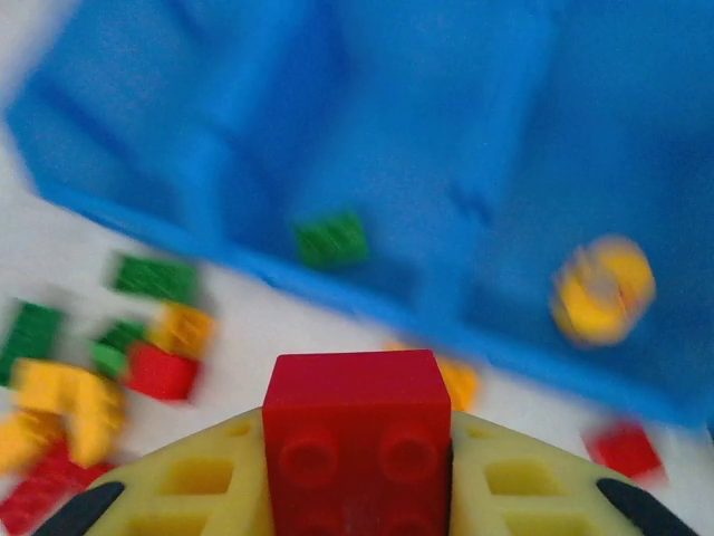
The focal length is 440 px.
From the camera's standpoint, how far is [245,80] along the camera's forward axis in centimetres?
26.1

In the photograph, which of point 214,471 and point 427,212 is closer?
point 214,471

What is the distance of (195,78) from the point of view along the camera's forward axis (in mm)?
402

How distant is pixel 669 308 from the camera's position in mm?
268

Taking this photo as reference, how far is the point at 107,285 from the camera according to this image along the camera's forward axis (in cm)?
35.8

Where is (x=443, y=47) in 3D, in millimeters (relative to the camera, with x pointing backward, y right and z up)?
(-336, 71, 171)

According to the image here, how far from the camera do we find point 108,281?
0.342 meters

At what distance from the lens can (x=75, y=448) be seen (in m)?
0.300

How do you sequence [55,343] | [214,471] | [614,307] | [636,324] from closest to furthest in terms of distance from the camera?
[214,471] → [614,307] → [636,324] → [55,343]

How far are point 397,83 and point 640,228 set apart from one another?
0.726ft

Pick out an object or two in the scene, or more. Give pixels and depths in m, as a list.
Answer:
- blurred blue tray [223,134]: 0.256 m
- red lego [355,402]: 0.074 m
- green lego [331,238]: 0.321 m

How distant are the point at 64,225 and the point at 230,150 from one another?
0.709ft

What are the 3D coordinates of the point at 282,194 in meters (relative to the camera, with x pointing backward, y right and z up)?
(-0.347, -0.055, 0.059)

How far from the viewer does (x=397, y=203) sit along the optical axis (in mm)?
343

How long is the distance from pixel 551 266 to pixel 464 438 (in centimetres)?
27.3

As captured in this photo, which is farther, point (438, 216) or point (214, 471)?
point (438, 216)

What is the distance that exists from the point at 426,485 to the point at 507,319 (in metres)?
0.254

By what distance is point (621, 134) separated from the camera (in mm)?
336
